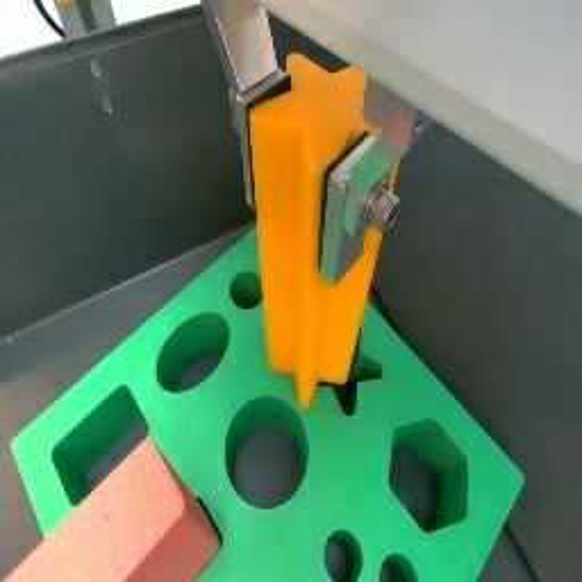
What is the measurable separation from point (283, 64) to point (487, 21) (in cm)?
26.6

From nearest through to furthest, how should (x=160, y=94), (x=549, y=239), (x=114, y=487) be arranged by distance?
(x=114, y=487) < (x=549, y=239) < (x=160, y=94)

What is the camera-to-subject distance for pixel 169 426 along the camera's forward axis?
0.748 ft

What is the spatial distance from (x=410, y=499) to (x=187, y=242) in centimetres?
25.5

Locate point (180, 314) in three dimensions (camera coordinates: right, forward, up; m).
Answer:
(-0.077, 0.262, -0.013)

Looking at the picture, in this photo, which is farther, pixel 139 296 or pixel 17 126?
pixel 139 296

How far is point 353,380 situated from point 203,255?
170mm

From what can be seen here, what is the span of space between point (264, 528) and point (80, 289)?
22.9 centimetres

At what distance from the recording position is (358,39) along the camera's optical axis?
0.081m

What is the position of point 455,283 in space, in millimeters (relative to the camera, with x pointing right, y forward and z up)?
(138, 284, 5)

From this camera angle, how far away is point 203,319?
269 mm

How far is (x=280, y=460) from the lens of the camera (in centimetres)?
26.4

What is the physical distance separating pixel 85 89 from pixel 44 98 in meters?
0.027

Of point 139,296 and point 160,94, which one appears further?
point 139,296

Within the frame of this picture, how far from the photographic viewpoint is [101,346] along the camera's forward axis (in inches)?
11.92

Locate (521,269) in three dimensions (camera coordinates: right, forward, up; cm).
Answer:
(17.2, 25.4, 1.2)

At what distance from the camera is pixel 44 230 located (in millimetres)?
281

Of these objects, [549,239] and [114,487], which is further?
[549,239]

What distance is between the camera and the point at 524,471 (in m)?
0.245

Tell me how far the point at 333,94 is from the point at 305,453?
171 millimetres

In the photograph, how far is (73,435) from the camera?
0.229 meters

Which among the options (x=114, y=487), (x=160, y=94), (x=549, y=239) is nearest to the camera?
(x=114, y=487)

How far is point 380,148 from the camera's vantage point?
11.5 cm
